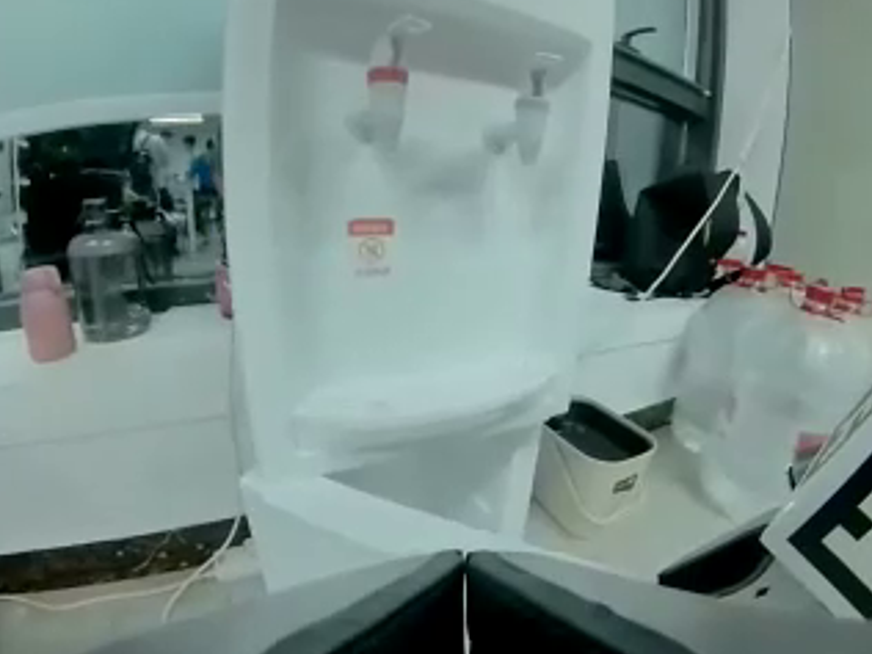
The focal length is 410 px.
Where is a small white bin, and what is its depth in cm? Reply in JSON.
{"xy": [591, 484], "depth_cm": 67.8}
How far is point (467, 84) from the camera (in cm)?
28.3
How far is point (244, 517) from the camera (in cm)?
61.1
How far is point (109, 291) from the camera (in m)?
0.55
